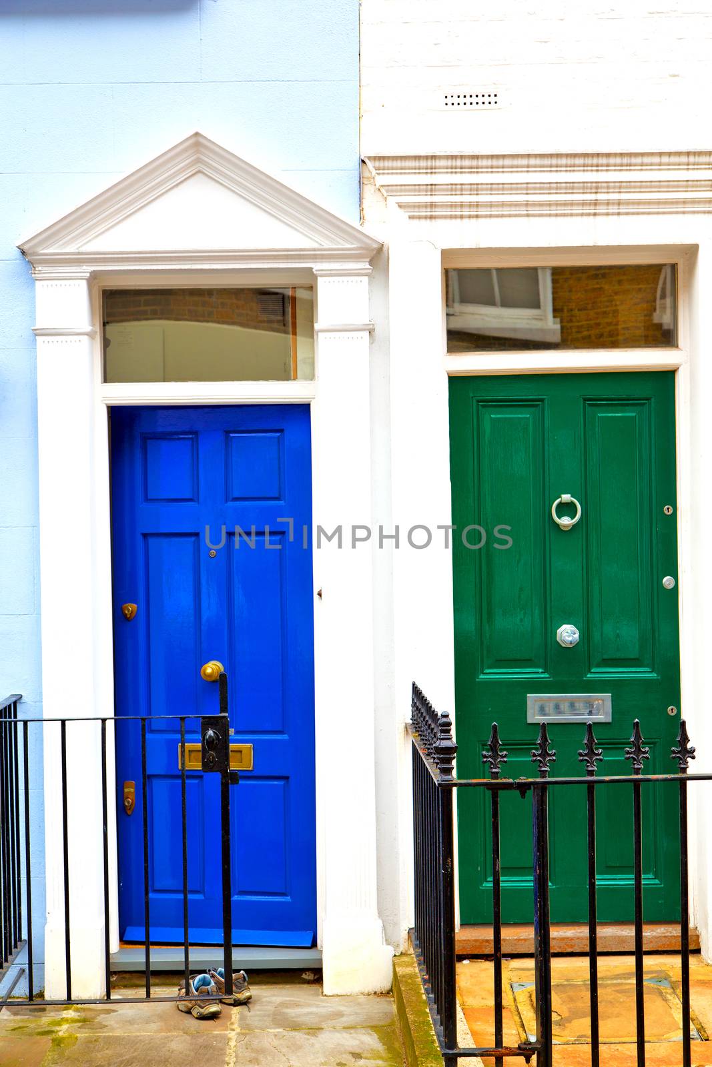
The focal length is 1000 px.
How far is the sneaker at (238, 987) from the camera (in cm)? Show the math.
Edge pixels: (210, 976), (247, 976)
True size across the view ≈ 15.3 cm
Apparent size = 247 - 210 = 37 px
Depth = focal length · true size / apparent size = 1000 · 15.3 / 37 = 413.5 cm
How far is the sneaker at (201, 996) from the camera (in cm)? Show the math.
Edge pixels: (201, 973), (201, 1019)
True size across the view ≈ 18.5 cm
Apparent size = 1019 - 973 = 46 px
Depth = focal length · true size / apparent size = 1000 · 18.5 / 46 = 402.2 cm
